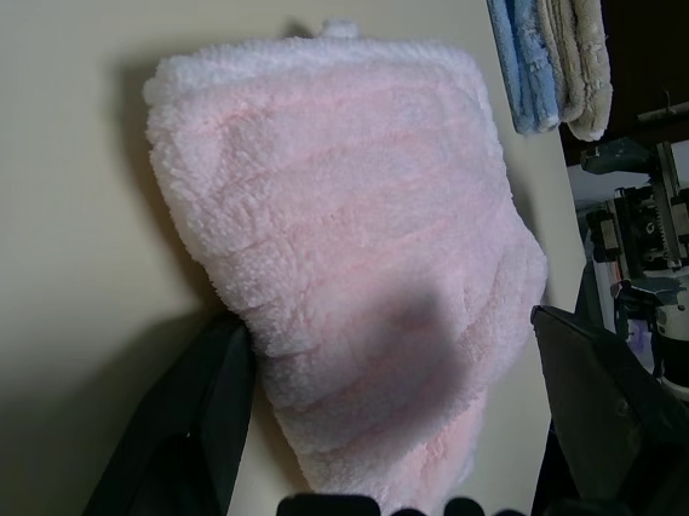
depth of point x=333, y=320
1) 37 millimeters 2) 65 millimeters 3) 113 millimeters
3) 113 millimeters

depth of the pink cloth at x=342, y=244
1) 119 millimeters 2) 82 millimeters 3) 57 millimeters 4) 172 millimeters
1) 119 millimeters

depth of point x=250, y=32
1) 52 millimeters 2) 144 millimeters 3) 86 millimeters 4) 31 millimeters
2) 144 millimeters

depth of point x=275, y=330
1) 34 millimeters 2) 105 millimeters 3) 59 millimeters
2) 105 millimeters

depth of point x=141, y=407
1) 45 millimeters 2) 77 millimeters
2) 77 millimeters

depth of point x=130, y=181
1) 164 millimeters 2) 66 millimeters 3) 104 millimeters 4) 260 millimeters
3) 104 millimeters

